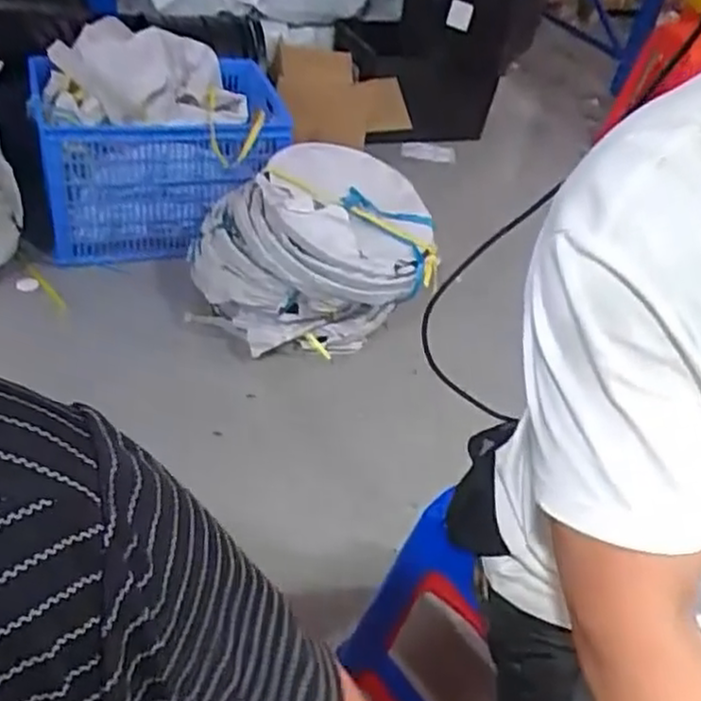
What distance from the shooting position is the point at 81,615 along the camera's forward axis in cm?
21.0

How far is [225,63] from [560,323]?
1925mm

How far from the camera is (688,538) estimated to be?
45.4 centimetres

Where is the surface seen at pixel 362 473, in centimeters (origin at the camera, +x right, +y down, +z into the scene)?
(2.5, 26.4, 157.8)

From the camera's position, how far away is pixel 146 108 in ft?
6.149

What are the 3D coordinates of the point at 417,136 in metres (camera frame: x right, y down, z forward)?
(0.255, -0.818, 2.814)

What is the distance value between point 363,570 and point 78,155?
1198 mm

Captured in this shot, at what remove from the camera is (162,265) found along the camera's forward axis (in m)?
1.905

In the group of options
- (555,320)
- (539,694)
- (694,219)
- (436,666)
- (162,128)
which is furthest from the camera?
(162,128)

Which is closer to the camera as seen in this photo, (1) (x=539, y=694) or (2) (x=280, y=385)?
(1) (x=539, y=694)

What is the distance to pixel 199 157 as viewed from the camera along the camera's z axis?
1.907 meters

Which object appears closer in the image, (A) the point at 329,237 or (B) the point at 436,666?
(B) the point at 436,666

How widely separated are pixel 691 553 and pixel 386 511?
3.619ft

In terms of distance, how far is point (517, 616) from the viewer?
73.1 centimetres

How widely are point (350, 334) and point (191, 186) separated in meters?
0.579

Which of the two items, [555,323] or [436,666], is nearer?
[555,323]

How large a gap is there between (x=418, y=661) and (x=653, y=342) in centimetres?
98.7

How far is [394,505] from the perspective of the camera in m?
1.527

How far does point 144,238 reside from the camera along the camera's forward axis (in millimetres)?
1976

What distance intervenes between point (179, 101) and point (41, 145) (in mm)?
357

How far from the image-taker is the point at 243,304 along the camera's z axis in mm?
1731

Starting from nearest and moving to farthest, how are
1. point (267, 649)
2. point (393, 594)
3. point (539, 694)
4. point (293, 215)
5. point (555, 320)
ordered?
1. point (267, 649)
2. point (555, 320)
3. point (539, 694)
4. point (393, 594)
5. point (293, 215)

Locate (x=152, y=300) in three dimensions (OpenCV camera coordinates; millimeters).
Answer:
(-487, -122, 1810)
